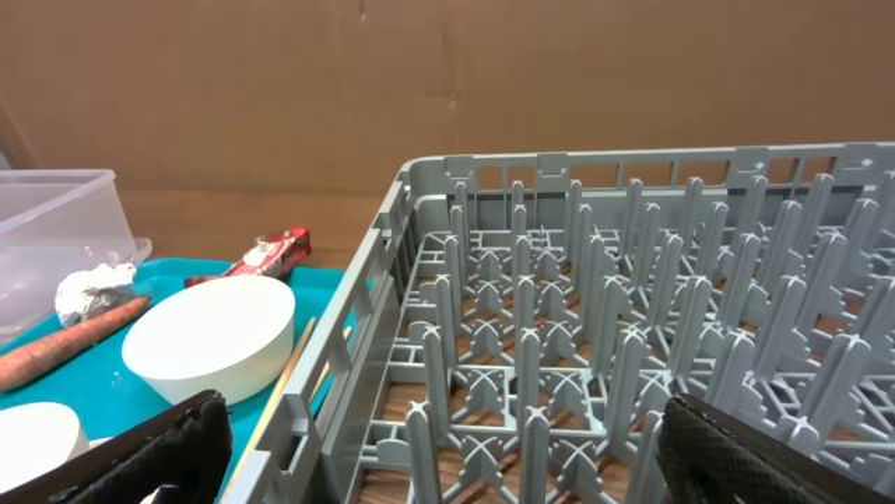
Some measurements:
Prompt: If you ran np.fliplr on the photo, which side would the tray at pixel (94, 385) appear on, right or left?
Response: Right.

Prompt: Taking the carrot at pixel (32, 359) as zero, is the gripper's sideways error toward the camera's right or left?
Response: Right.

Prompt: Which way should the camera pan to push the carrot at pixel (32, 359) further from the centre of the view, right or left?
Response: Right.

